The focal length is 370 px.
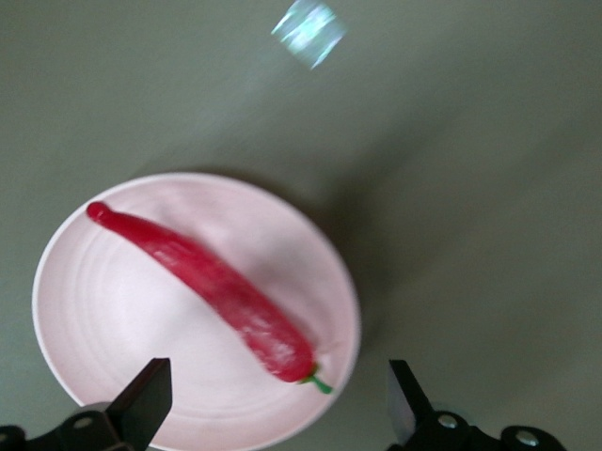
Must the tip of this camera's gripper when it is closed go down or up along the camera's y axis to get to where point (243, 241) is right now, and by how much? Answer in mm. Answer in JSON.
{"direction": "up", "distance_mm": 55}

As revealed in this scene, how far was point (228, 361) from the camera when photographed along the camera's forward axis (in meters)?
0.25

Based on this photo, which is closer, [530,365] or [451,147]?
[451,147]

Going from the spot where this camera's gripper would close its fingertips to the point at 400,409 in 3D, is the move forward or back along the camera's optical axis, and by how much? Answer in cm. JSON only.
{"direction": "back", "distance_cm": 3.6}

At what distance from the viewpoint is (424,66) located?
0.668 feet

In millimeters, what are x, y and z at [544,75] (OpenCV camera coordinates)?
(136, -87, 205)

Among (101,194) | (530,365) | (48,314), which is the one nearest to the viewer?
(101,194)

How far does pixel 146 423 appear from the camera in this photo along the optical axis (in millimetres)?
126

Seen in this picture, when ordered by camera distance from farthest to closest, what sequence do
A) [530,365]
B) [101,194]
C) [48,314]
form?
[530,365] > [48,314] > [101,194]

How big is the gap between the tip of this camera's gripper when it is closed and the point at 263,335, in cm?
5.6

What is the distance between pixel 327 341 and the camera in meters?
0.24

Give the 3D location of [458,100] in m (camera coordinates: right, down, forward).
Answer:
(0.089, -0.075, 0.209)

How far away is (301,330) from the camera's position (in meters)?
0.24

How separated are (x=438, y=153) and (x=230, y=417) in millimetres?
225

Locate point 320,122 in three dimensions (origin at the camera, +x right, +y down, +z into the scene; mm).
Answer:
(10, -62, 212)

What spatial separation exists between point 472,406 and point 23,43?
1.228 feet

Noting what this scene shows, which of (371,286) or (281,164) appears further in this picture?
(371,286)

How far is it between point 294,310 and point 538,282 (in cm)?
16.4

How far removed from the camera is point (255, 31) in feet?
0.65

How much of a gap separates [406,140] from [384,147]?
0.045 ft

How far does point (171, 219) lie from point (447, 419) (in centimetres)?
17.7

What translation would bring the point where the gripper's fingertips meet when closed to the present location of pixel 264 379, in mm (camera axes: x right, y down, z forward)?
(-17, 41, 86)

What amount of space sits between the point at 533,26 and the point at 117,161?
0.25 meters

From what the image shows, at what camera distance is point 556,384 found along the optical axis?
26.5 cm

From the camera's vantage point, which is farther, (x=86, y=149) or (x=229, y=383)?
(x=229, y=383)

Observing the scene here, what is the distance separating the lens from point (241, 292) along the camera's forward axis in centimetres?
21.6

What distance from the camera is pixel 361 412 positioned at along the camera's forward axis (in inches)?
10.79
